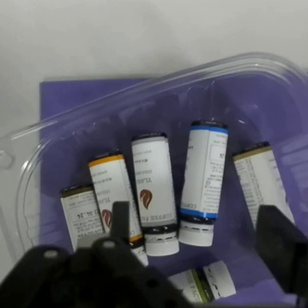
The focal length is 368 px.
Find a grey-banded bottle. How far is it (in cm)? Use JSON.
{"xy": [157, 165], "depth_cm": 22.9}
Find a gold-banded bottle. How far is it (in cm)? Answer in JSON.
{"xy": [259, 176], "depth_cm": 22.3}
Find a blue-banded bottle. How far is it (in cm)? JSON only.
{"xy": [204, 170], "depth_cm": 22.6}
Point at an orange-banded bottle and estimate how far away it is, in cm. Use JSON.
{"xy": [109, 186], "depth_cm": 23.2}
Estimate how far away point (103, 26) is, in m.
0.262
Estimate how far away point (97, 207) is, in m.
0.239
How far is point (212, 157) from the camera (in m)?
0.225
